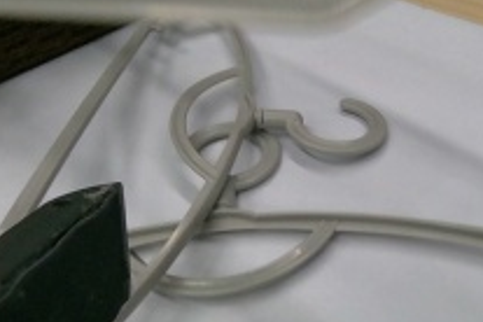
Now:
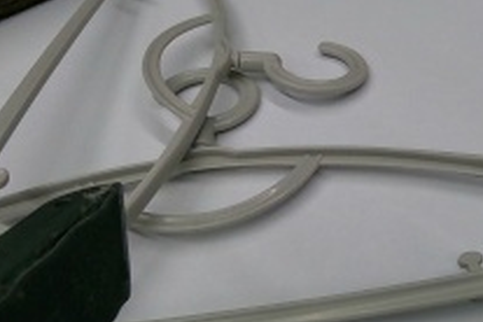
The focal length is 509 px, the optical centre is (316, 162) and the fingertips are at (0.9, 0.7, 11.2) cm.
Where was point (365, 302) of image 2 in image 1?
out of view
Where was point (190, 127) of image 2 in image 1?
[213, 187]
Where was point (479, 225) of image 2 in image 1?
out of view
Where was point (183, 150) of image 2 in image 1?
[206, 210]
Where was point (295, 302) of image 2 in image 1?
out of view
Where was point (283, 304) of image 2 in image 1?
out of view
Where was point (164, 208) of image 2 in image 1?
[185, 271]
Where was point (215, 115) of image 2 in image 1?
[237, 174]
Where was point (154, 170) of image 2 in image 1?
[178, 230]
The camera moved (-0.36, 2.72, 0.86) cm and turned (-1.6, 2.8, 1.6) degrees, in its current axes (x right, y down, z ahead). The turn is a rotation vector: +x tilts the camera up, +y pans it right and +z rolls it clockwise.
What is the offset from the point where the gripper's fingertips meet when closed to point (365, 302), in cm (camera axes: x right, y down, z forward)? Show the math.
Same point in image 1: out of view, so can't triangulate
Depth ≈ 19.8 cm
Right of the camera = (x - centre x) * depth / focal length = (365 - 316) * 19.8 / 509 = 1.9 cm
Down from the camera = (y - centre y) * depth / focal length = (302 - 162) * 19.8 / 509 = 5.4 cm
Offset = (right, down, depth) - fingertips = (1.9, 5.4, 19.8) - (0.9, 0.7, 11.2) = (1.0, 4.7, 8.6) cm
Between the fingers? no
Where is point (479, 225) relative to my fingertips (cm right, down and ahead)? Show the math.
Same point in image 1: out of view, so can't triangulate
Depth ≈ 23.3 cm
Right of the camera = (x - centre x) * depth / focal length = (479 - 316) * 23.3 / 509 = 7.5 cm
Down from the camera = (y - centre y) * depth / focal length = (225 - 162) * 23.3 / 509 = 2.9 cm
Offset = (right, down, depth) - fingertips = (7.5, 2.9, 23.3) - (0.9, 0.7, 11.2) = (6.6, 2.2, 12.1) cm
Between the fingers? no
